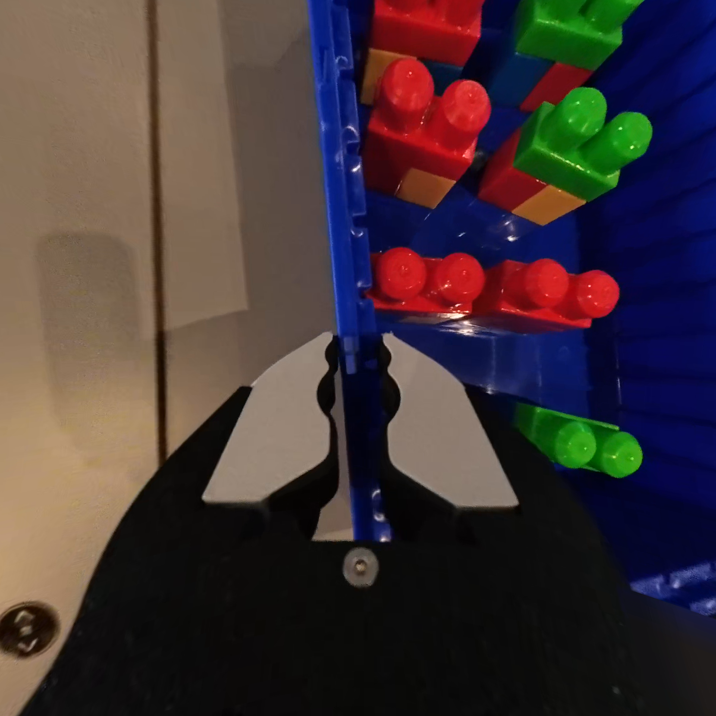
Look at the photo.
Guess how far the spot at x=40, y=375 is from the lens.

18.8 centimeters

Please report the distance between the lens and the spot at x=190, y=55.

20.4 centimeters

Could you estimate how far the spot at x=254, y=462 is from the camera?

7.1 centimeters

Assess if the spot at x=0, y=380 is at a larger distance from the camera than the spot at x=668, y=358. (yes/no)

no

Estimate depth: the spot at x=411, y=222.

22.5 centimeters

What distance separates the spot at x=668, y=358 from the spot at x=504, y=413?

12.4 centimeters

Roughly how far is the spot at x=254, y=462 from the spot at x=190, y=55 in the actual scene?

28.0 centimeters

